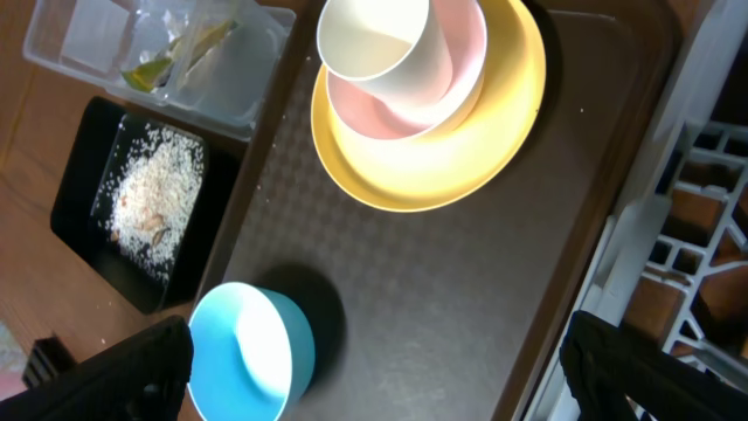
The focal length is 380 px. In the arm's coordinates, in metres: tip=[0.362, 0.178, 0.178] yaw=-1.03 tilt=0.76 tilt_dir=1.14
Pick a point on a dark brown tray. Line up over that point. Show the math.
Dark brown tray: at (456, 276)
Spot straight below the gripper: (500, 304)
Offset right in the picture: about -0.029 m
Offset up in the picture: about 0.019 m
Picture right, in the arm's axes = (cos(yaw), sin(yaw)) = (cos(-1.03), sin(-1.03)) = (0.515, -0.857)
Picture up, in the arm's axes = (-sin(yaw), cos(yaw)) = (0.857, 0.515)
Move = offset right * picture right + offset up * picture up = -0.029 * (0.515, -0.857) + 0.019 * (0.857, 0.515) = (0.001, 0.035) m
Goal = tip + move = (0.362, 0.178) + (0.001, 0.035) = (0.363, 0.213) m
Length of the move = sqrt(0.001^2 + 0.035^2) = 0.035 m
Lined up before moving (within 0.02 m)? 0.035 >= 0.02, so no
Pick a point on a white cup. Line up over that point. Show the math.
White cup: at (380, 36)
Spot straight below the gripper: (500, 304)
Offset right in the picture: about -0.047 m
Offset up in the picture: about 0.162 m
Picture right, in the arm's axes = (cos(yaw), sin(yaw)) = (cos(-1.03), sin(-1.03)) = (0.515, -0.857)
Picture up, in the arm's axes = (-sin(yaw), cos(yaw)) = (0.857, 0.515)
Move = offset right * picture right + offset up * picture up = -0.047 * (0.515, -0.857) + 0.162 * (0.857, 0.515) = (0.115, 0.124) m
Goal = tip + move = (0.362, 0.178) + (0.115, 0.124) = (0.477, 0.302) m
Length of the move = sqrt(0.115^2 + 0.124^2) = 0.169 m
Lined up before moving (within 0.02 m)? 0.169 >= 0.02, so no
